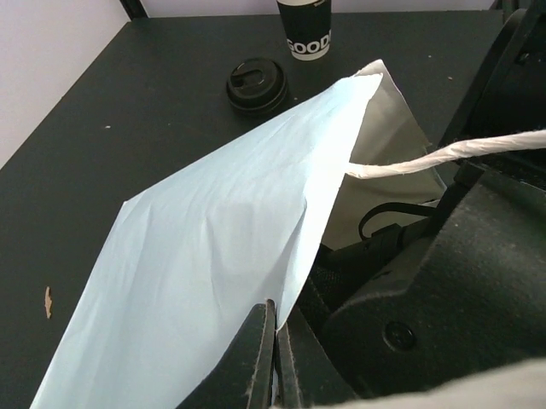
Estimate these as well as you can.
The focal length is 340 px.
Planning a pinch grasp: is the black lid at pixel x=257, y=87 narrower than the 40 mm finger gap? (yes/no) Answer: No.
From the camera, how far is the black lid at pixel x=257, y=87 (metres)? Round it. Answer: 0.45 m.
